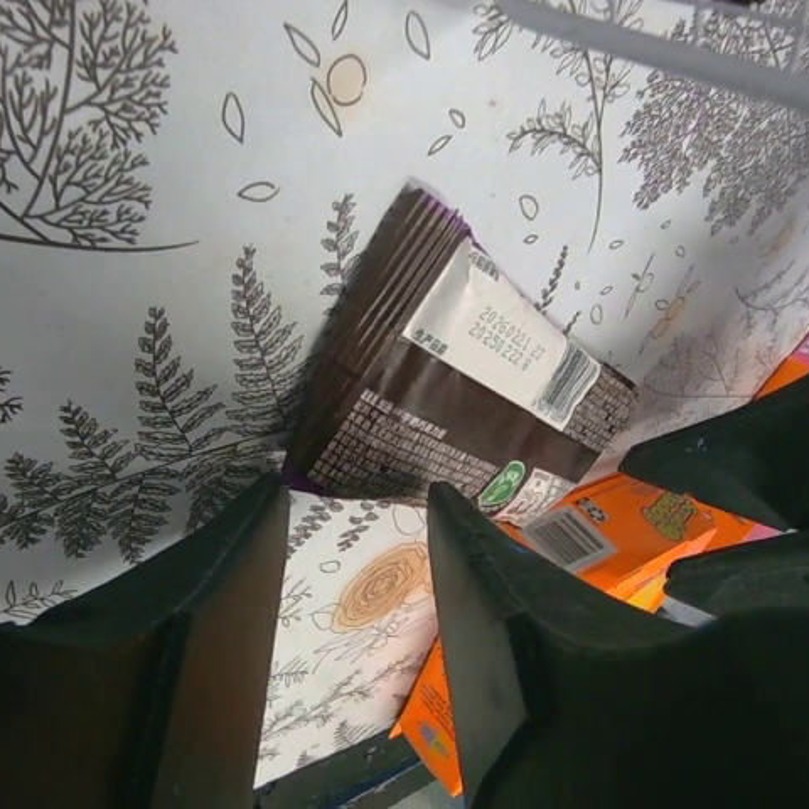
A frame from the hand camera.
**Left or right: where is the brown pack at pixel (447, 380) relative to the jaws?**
That's right.

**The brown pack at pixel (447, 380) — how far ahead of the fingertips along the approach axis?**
About 1.1 cm.

